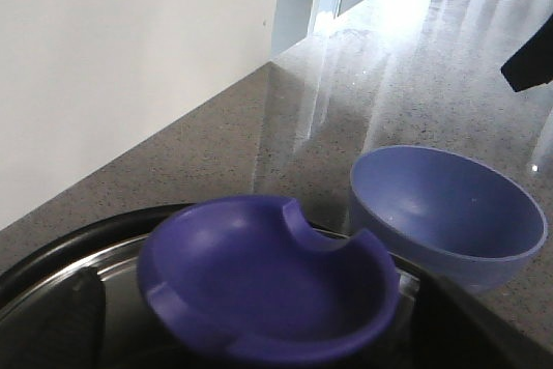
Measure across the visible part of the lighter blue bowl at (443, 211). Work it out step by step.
Physical size ≈ 15.0 cm
Edge pixels: (352, 167), (534, 255)
Size in the image = √((534 − 352)² + (255 − 167)²) = 202 px
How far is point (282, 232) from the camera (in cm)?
14.0
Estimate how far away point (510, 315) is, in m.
0.389
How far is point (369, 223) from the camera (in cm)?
38.3
